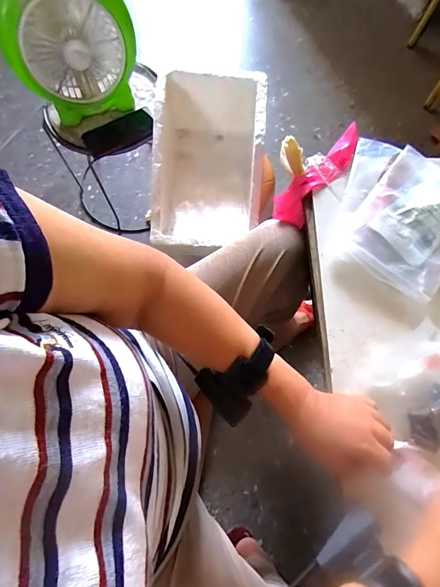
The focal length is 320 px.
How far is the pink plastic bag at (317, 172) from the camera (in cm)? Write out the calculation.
Endpoints: (356, 124), (279, 222)
Actual size: about 18.6 cm
Size in pixels = sqrt((356 - 279)^2 + (222 - 124)^2) = 125 px
Depth = focal length * actual size / size in pixels = 320 * 18.6 / 125 = 47.6 cm
